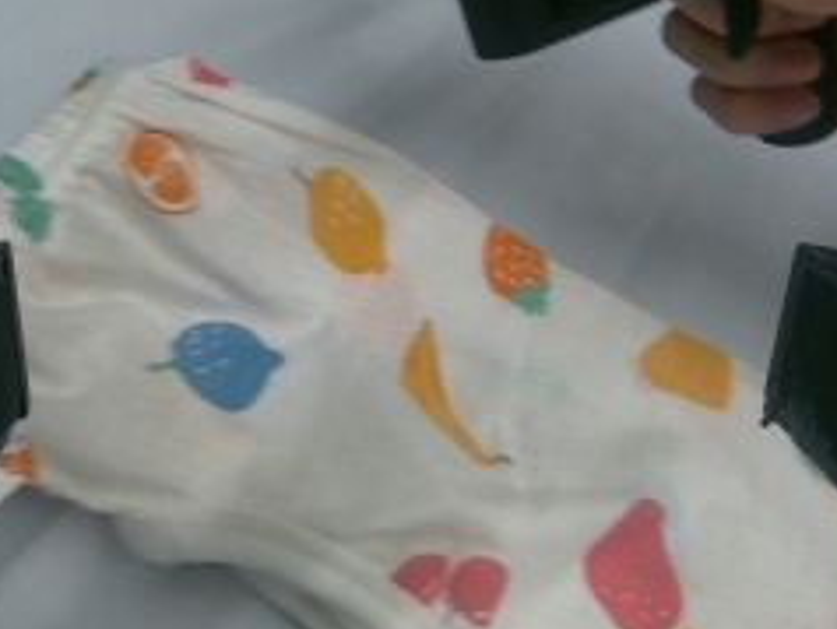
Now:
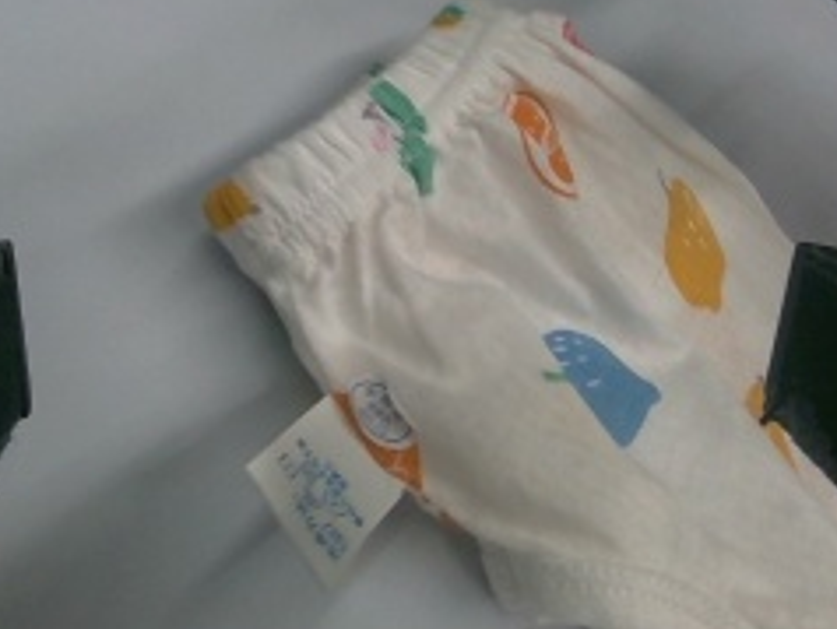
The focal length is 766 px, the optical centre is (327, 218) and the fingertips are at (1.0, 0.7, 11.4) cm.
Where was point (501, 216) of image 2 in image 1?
[116, 243]
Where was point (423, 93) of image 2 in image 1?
[44, 155]
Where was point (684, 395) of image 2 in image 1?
[311, 355]
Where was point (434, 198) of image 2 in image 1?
[49, 242]
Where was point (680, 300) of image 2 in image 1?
[336, 272]
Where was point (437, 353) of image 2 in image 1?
[48, 369]
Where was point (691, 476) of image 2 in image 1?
[299, 424]
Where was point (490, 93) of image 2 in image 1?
[106, 141]
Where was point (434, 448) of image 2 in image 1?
[43, 445]
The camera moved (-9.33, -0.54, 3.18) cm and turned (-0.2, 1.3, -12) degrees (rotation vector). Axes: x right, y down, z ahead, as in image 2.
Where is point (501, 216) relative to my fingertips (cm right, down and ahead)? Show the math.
Match in image 1: (116, 243)
Lens distortion: small
Without the rotation = (116, 243) rotated by (0.2, -1.3, 12) degrees = (97, 194)
Shift in x = 97 - 501 = -404 px
Pixels from centre = 97 - 327 = -230 px
Depth = (focal length * move right - pixels from centre * move ahead) / shift = (766 * (-9.33) - (-230) * 3.18) / (-404) = (-7146.78 - (-731.4)) / (-404) = -6415.38 / (-404) = 15.9 cm
Right of the camera = (x - centre x) * depth / focal length = (501 - 327) * 15.9 / 766 = 3.6 cm
Down from the camera = (y - centre y) * depth / focal length = (216 - 218) * 15.9 / 766 = 0.0 cm
Offset = (right, down, depth) - fingertips = (3.6, 0.0, 15.9) - (1.0, 0.7, 11.4) = (2.6, -0.7, 4.5) cm
Between the fingers? no
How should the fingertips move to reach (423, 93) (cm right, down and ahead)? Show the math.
Match in image 1: (44, 155)
Lens distortion: small
Without the rotation = (44, 155) rotated by (0.2, -1.3, 12) degrees = (44, 92)
Shift in x = 44 - 423 = -379 px
Pixels from centre = 44 - 327 = -283 px
Depth = (focal length * move right - pixels from centre * move ahead) / shift = (766 * (-9.33) - (-283) * 3.18) / (-379) = (-7146.78 - (-899.94)) / (-379) = -6246.84 / (-379) = 16.5 cm
Right of the camera = (x - centre x) * depth / focal length = (423 - 327) * 16.5 / 766 = 2.1 cm
Down from the camera = (y - centre y) * depth / focal length = (93 - 218) * 16.5 / 766 = -2.7 cm
Offset = (right, down, depth) - fingertips = (2.1, -2.7, 16.5) - (1.0, 0.7, 11.4) = (1.1, -3.4, 5.1) cm
Between the fingers? no
